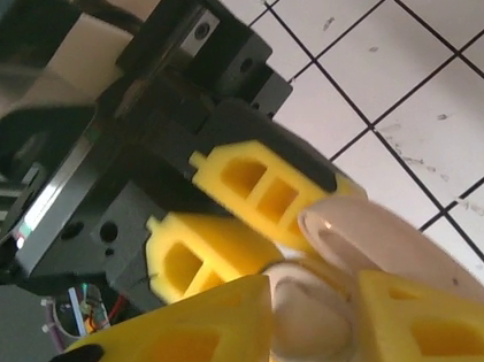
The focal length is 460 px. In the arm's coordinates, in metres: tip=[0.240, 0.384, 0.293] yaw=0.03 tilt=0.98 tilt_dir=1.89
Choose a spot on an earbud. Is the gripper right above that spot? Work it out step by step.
Earbud: at (309, 324)
Spot straight below the gripper: (315, 296)
Offset right in the image: about -0.002 m
Offset up in the image: about -0.006 m
Image right, in the arm's axes = (cos(yaw), sin(yaw)) = (cos(0.03), sin(0.03)) = (1.000, 0.030)
Image up, in the arm's axes = (-sin(yaw), cos(yaw)) = (-0.030, 1.000)
Move = offset right * image right + offset up * image up = -0.002 * (1.000, 0.030) + (-0.006) * (-0.030, 1.000) = (-0.002, -0.006) m
Target = tip + move = (0.240, 0.384) + (-0.002, -0.006) = (0.238, 0.378) m
Length of the move = sqrt((-0.002)^2 + (-0.006)^2) = 0.006 m
Lined up (within 0.02 m)? 0.006 < 0.02, so yes
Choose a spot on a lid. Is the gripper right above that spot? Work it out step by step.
Lid: at (396, 246)
Spot straight below the gripper: (315, 296)
Offset right in the image: about 0.017 m
Offset up in the image: about 0.008 m
Image right, in the arm's axes = (cos(yaw), sin(yaw)) = (cos(0.03), sin(0.03)) = (1.000, 0.030)
Image up, in the arm's axes = (-sin(yaw), cos(yaw)) = (-0.030, 1.000)
Move = offset right * image right + offset up * image up = 0.017 * (1.000, 0.030) + 0.008 * (-0.030, 1.000) = (0.017, 0.009) m
Target = tip + move = (0.240, 0.384) + (0.017, 0.009) = (0.257, 0.393) m
Length of the move = sqrt(0.017^2 + 0.009^2) = 0.019 m
Lined up (within 0.02 m)? 0.019 < 0.02, so yes
